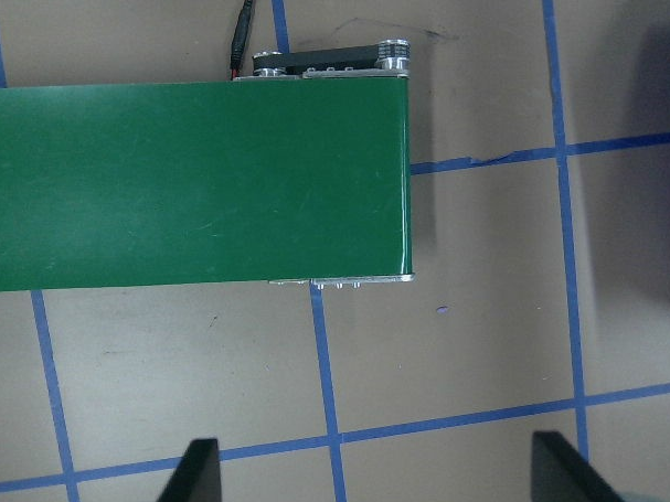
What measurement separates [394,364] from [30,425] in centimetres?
33.6

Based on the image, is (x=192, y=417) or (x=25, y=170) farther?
(x=192, y=417)

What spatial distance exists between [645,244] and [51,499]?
603 mm

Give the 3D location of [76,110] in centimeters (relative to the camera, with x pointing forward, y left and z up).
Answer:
(37.3, 18.9, 10.2)

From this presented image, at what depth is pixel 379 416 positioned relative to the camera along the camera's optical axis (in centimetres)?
48.0

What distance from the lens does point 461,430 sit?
0.486 meters

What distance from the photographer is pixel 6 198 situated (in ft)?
1.231

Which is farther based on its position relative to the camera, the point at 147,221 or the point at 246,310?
the point at 246,310

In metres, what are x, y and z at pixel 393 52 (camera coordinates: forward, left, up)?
(0.380, -0.044, 0.148)

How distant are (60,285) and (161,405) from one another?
152mm

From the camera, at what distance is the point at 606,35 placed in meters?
0.459

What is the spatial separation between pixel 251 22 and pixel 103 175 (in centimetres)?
18.4

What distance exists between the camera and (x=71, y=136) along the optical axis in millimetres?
374

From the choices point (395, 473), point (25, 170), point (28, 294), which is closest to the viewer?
point (25, 170)

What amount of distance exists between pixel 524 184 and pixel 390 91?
0.552ft

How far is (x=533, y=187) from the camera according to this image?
0.468 metres

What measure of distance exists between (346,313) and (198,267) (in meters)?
0.149

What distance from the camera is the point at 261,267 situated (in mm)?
387

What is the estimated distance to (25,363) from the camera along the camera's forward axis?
456mm

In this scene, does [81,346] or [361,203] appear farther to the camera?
[81,346]

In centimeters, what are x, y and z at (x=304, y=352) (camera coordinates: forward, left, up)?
(47.0, 2.8, -9.4)

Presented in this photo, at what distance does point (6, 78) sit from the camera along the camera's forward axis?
0.433 metres

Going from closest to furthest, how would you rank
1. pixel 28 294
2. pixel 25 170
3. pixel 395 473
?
pixel 25 170 < pixel 28 294 < pixel 395 473
